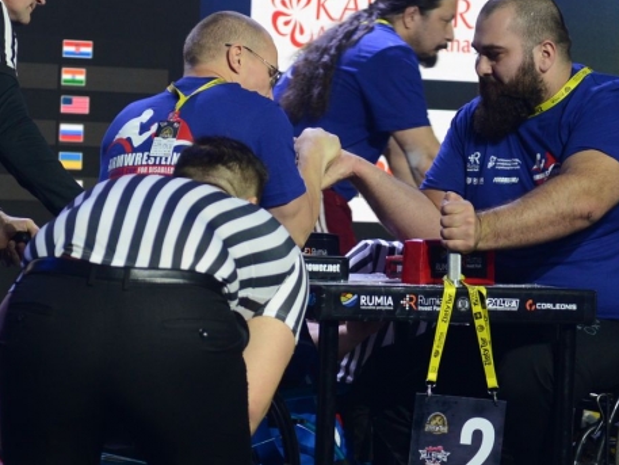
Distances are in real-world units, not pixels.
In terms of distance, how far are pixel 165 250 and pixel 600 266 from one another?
210 centimetres

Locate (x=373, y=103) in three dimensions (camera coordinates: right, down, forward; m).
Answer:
(0.19, -0.38, 8.32)

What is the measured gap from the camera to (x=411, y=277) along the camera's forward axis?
6.00 m

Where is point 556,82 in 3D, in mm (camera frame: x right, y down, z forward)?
(574, -350, 6575)

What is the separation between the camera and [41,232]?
15.1 ft

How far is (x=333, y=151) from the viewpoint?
667cm

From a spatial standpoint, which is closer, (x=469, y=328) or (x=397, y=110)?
(x=469, y=328)

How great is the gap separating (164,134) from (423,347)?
786 millimetres

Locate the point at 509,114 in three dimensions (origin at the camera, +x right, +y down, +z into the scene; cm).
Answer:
(47, -28, 660)

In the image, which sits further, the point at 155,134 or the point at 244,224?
the point at 155,134

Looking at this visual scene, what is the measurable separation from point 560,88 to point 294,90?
1.93m

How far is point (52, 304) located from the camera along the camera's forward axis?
4388 mm

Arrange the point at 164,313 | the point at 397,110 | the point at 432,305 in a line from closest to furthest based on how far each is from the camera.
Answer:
the point at 164,313 → the point at 432,305 → the point at 397,110

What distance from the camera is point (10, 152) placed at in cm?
576

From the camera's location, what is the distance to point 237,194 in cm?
477

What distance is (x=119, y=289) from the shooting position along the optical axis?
172 inches

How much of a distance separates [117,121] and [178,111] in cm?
33

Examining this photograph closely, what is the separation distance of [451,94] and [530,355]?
3840mm

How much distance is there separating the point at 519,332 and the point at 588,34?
3.96m

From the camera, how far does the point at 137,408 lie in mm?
4363

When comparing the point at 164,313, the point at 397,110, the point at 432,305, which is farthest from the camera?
the point at 397,110

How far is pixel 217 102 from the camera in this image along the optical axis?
20.4 ft

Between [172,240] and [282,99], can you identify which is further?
[282,99]
